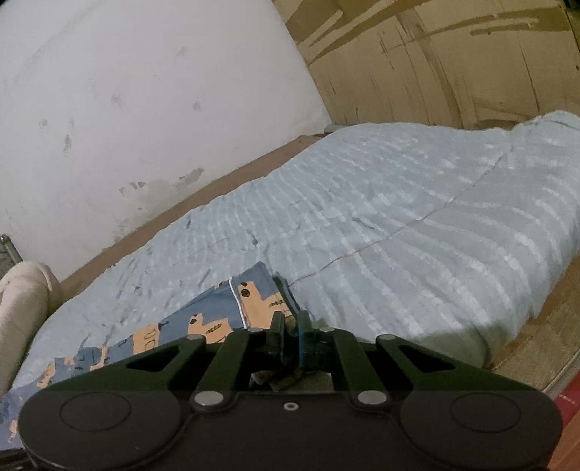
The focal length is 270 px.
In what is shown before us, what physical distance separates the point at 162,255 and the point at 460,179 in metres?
0.500

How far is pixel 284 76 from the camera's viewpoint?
1.317m

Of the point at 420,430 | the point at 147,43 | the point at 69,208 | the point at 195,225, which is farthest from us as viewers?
the point at 69,208

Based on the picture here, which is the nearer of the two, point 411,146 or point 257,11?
point 411,146

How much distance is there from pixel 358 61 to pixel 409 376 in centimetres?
103.0

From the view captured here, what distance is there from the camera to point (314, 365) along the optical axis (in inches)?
3.66

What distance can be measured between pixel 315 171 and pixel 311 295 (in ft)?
1.078

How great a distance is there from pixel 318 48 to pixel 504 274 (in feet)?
4.130

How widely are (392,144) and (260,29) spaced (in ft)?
4.133

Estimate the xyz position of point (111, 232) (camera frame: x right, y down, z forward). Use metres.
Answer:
(-1.068, -0.031, 1.425)

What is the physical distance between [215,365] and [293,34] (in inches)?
61.11

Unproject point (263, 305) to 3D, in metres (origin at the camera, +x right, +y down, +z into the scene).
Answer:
(-0.019, 0.051, 0.197)

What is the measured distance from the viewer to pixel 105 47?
3.366ft

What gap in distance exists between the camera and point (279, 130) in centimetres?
142.4

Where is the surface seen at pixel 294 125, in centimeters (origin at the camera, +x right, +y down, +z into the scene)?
(2.6, -59.7, 142.9)

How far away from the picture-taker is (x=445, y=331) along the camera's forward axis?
0.409ft

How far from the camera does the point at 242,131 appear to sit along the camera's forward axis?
54.68 inches

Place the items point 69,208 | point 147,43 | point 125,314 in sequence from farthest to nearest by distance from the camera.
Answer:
point 69,208
point 147,43
point 125,314

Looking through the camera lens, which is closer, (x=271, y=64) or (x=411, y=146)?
(x=411, y=146)

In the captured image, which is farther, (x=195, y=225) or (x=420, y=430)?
(x=195, y=225)

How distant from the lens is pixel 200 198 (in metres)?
1.177

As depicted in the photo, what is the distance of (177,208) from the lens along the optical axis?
126.9cm

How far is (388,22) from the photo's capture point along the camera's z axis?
0.549 m
